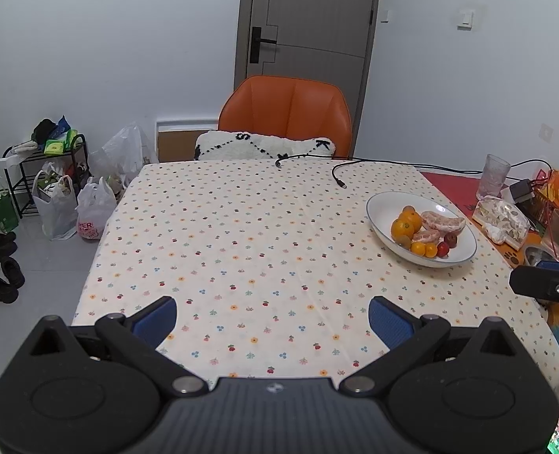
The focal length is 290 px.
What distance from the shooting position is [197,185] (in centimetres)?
55.0

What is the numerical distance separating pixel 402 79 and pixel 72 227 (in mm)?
2115

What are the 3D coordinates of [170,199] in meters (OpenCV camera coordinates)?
(-0.195, -0.050, 0.500)

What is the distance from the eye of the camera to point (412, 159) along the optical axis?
4.661 ft

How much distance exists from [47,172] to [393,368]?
1.974 meters

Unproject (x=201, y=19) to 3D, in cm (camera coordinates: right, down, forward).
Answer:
(-44.7, -120.9, 134.4)

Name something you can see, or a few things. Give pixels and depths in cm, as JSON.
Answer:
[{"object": "bench", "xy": [237, 222], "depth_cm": 46.0}]

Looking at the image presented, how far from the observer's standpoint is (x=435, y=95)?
1.173 metres

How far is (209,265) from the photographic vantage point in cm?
37.4

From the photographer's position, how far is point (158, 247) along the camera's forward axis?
390 millimetres

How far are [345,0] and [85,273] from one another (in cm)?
220.8

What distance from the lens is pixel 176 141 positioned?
1651mm

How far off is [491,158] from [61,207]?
6.319 ft

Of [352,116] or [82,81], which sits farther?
[352,116]

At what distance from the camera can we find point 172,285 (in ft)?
1.105

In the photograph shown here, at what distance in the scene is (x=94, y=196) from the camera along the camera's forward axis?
1.307 m

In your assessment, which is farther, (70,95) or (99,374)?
(70,95)
